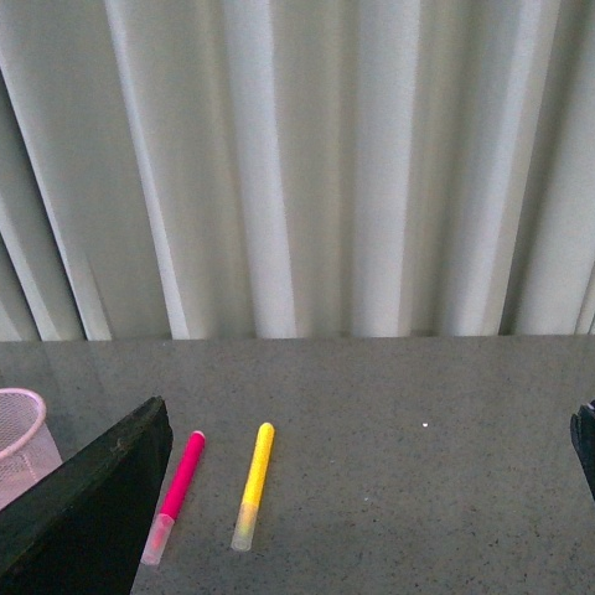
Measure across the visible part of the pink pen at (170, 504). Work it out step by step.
True span ≈ 13.1 cm
Edges: (147, 565), (200, 431)
Apparent span = √((200 - 147)² + (565 - 431)²) = 144 px
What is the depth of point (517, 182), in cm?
54.3
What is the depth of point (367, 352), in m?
0.627
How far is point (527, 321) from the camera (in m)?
0.665
